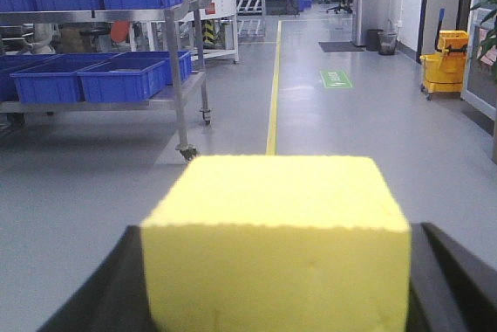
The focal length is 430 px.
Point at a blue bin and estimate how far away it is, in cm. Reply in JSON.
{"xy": [119, 79], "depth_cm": 235.4}
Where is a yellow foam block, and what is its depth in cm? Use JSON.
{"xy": [275, 255], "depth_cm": 7.9}
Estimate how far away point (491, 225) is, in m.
1.899
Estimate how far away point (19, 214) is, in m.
2.038
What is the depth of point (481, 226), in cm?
189.4
